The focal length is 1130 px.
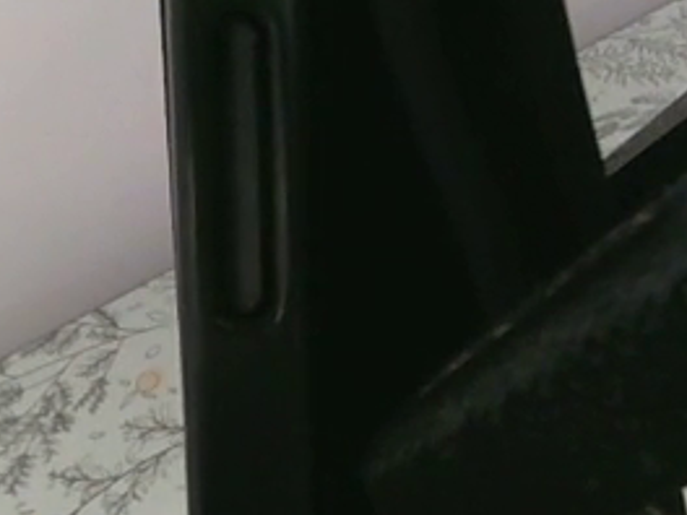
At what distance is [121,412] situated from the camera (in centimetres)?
42.0

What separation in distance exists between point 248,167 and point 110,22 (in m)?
0.34

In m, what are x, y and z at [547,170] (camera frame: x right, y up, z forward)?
(0.011, 0.005, 0.065)

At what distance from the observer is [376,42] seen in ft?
0.21

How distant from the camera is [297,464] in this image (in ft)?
0.21

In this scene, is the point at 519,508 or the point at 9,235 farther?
the point at 9,235

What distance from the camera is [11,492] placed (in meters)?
0.41

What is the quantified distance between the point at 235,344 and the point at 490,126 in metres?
0.02

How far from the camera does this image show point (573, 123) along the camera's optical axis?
0.07 m

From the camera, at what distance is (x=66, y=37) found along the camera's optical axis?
0.38m

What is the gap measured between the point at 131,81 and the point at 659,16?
231 mm

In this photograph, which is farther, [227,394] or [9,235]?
[9,235]

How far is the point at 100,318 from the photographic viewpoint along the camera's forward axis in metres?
0.45

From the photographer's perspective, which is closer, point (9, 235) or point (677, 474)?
point (677, 474)

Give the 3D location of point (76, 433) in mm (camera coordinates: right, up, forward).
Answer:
(-101, -66, 418)

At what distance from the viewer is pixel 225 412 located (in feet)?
0.21

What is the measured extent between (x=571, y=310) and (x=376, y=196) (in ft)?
0.05

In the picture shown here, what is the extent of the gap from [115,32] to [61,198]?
7.3 cm

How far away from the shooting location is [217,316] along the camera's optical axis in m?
0.06

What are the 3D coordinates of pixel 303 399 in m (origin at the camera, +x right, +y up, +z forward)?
(-0.002, -0.008, 0.063)

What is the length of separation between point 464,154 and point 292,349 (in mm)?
15
